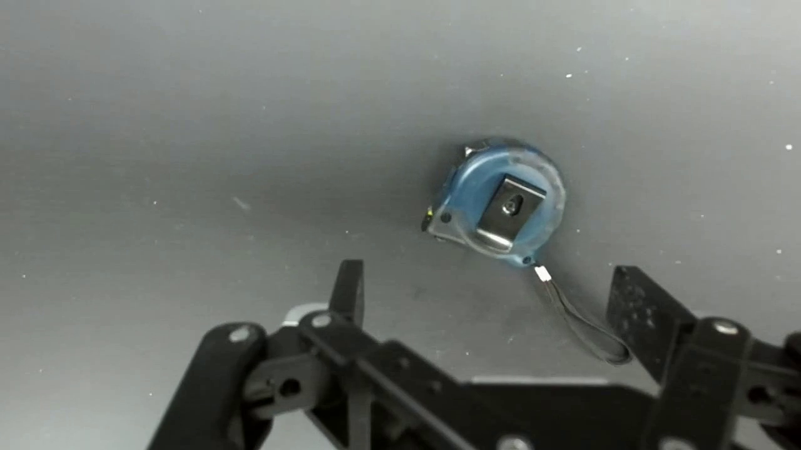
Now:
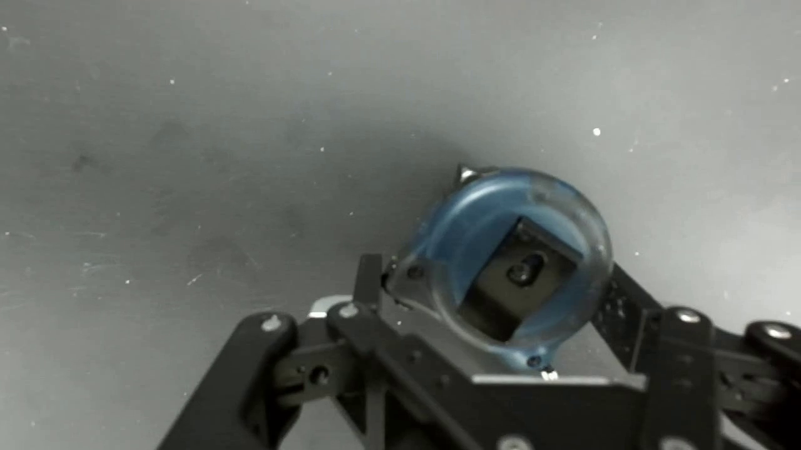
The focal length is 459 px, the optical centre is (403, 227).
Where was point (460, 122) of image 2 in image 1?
[677, 177]
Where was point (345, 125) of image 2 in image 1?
[590, 209]
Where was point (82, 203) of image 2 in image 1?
[423, 316]
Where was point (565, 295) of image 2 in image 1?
moved
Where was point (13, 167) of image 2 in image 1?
[374, 309]
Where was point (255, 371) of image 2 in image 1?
on the gripper
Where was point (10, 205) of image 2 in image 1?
[379, 332]
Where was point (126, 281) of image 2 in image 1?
[465, 352]
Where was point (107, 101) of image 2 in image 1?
[423, 250]
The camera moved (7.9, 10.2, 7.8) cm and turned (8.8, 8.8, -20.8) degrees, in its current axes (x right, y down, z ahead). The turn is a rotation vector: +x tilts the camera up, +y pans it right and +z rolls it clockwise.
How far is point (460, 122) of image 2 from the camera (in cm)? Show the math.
In image 1: (677, 177)
Lens distortion: small
Without the rotation = (677, 177) rotated by (-8.8, -8.8, 20.8) degrees = (580, 329)
Disparity in y = 329 − 122 = 207 px
Pixels from centre = 329 − 227 = 102 px
Depth = (focal length × move down − pixels from centre × move ahead) ÷ disparity = (459 × 10.2 − 102 × 7.8) ÷ 207 = (4681.8 − 795.6) ÷ 207 = 3886.2 ÷ 207 = 18.8 cm
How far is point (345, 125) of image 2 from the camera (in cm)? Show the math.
In image 1: (590, 209)
Lens distortion: small
Without the rotation = (590, 209) rotated by (-8.8, -8.8, 20.8) degrees = (498, 331)
Disparity in y = 331 − 125 = 206 px
Pixels from centre = 331 − 227 = 104 px
Depth = (focal length × move down − pixels from centre × move ahead) ÷ disparity = (459 × 10.2 − 104 × 7.8) ÷ 206 = (4681.8 − 811.2) ÷ 206 = 3870.6 ÷ 206 = 18.8 cm
